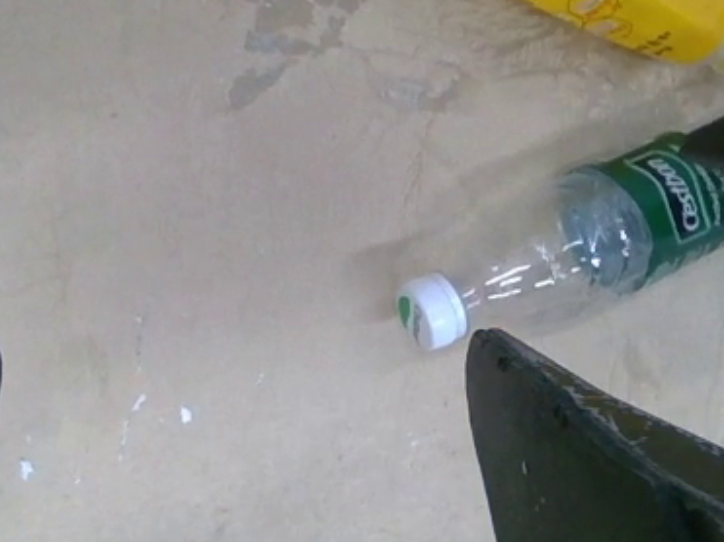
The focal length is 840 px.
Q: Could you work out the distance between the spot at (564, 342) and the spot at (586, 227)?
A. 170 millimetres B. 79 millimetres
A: B. 79 millimetres
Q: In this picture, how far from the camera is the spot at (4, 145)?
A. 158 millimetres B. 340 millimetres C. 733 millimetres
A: B. 340 millimetres
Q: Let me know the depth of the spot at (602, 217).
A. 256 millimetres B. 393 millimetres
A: B. 393 millimetres
